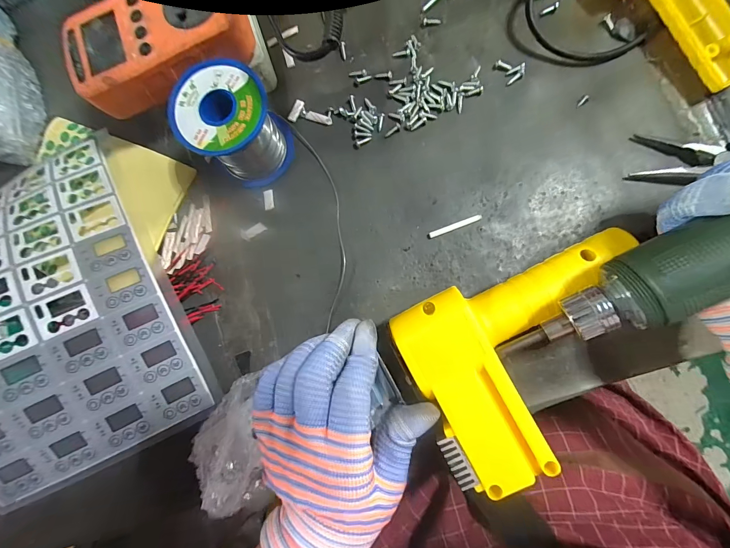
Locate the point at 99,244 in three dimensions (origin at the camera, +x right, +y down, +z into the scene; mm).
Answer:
(-213, -24, 267)

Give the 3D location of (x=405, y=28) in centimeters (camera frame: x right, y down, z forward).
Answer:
(3.4, -20.6, 28.0)

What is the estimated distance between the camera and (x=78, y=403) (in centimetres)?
24.7

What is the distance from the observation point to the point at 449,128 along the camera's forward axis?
26.4 centimetres

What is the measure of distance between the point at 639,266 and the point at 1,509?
0.46 m

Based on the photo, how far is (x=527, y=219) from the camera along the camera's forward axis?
0.25 metres

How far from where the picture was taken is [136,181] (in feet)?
0.93

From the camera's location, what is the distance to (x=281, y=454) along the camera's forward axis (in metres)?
0.19

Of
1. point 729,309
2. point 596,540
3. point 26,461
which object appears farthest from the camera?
point 26,461

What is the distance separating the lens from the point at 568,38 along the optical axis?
26.6 centimetres

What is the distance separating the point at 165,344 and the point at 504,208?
28.2cm

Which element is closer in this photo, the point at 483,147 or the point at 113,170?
the point at 483,147

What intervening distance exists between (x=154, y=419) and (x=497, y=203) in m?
0.31

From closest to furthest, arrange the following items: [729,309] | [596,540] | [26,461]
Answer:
[729,309], [596,540], [26,461]

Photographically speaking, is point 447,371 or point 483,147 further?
point 483,147

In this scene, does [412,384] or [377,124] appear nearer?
[412,384]

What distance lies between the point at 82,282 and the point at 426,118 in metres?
0.30

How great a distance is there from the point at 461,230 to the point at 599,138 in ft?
0.41

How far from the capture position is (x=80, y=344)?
25.1cm

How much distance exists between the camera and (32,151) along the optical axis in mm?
306

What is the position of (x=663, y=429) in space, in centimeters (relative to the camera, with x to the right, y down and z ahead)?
(27.6, 14.3, 30.8)

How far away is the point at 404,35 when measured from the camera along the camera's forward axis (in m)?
0.28

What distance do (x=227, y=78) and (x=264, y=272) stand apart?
137 mm
